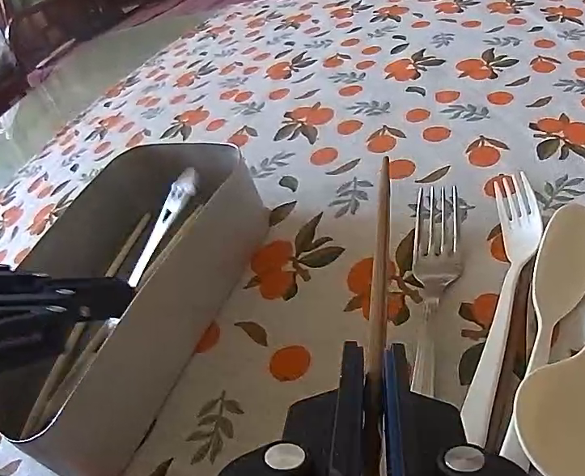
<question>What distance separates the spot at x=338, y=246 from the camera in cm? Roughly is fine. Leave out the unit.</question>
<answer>28</answer>
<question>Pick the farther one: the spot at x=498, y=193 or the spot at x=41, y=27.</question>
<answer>spot at x=41, y=27</answer>
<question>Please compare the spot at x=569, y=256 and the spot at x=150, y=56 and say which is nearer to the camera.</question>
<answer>spot at x=569, y=256</answer>
